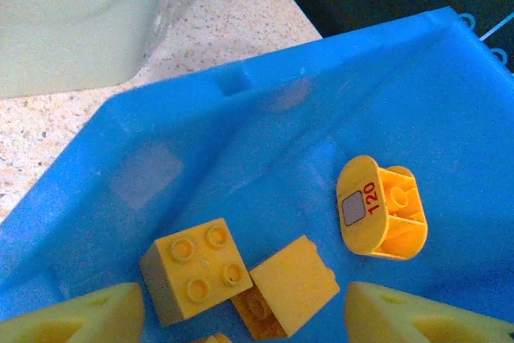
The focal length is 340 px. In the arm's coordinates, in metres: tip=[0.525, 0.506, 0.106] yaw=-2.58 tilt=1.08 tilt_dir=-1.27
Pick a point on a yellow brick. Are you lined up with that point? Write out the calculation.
Yellow brick: at (194, 269)
Spot straight below the gripper: (188, 325)
Gap right in the picture ≈ -0.002 m
Gap up in the picture ≈ 0.019 m
Picture right, in the arm's axes = (cos(yaw), sin(yaw)) = (cos(-2.58), sin(-2.58)) = (-0.846, -0.533)
Picture up, in the arm's axes = (-sin(yaw), cos(yaw)) = (0.533, -0.846)
Move = gap right × picture right + gap up × picture up = -0.002 × (-0.846, -0.533) + 0.019 × (0.533, -0.846) = (0.012, -0.015) m
Target = tip + move = (0.525, 0.506) + (0.012, -0.015) = (0.537, 0.491) m
Distance to move = √(0.012² + (-0.015)²) = 0.019 m
Lined up (within 0.02 m)? 0.019 < 0.02, so yes
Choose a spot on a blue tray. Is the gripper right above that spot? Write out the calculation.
Blue tray: at (246, 142)
Spot straight below the gripper: (188, 325)
Gap right in the picture ≈ 0.003 m
Gap up in the picture ≈ 0.058 m
Picture right, in the arm's axes = (cos(yaw), sin(yaw)) = (cos(-2.58), sin(-2.58)) = (-0.846, -0.533)
Picture up, in the arm's axes = (-sin(yaw), cos(yaw)) = (0.533, -0.846)
Move = gap right × picture right + gap up × picture up = 0.003 × (-0.846, -0.533) + 0.058 × (0.533, -0.846) = (0.028, -0.051) m
Target = tip + move = (0.525, 0.506) + (0.028, -0.051) = (0.553, 0.455) m
Distance to move = √(0.028² + (-0.051)²) = 0.058 m
Lined up (within 0.02 m)? 0.058 ≥ 0.02, so no
